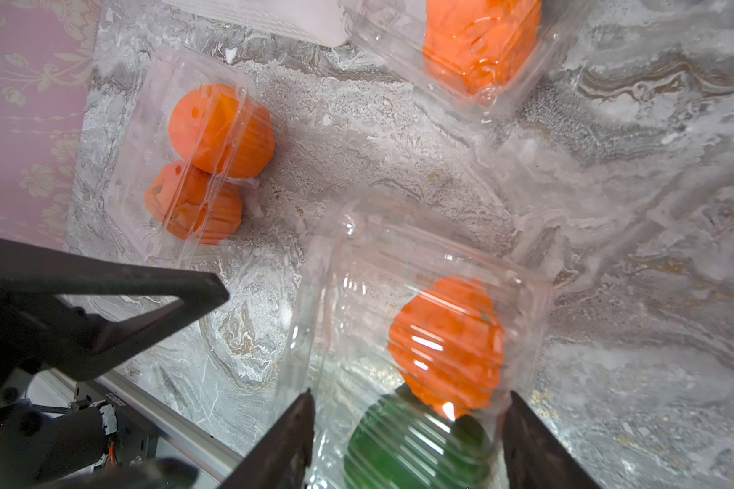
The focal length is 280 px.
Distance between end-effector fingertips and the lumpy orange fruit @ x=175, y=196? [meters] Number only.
0.247
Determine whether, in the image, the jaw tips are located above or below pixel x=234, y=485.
above
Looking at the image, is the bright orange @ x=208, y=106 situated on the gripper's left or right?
left
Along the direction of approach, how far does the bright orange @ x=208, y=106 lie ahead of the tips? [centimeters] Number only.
17.8
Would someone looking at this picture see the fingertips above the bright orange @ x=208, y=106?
no
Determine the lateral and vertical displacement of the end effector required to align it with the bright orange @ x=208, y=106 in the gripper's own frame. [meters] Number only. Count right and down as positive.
[-0.154, -0.081]
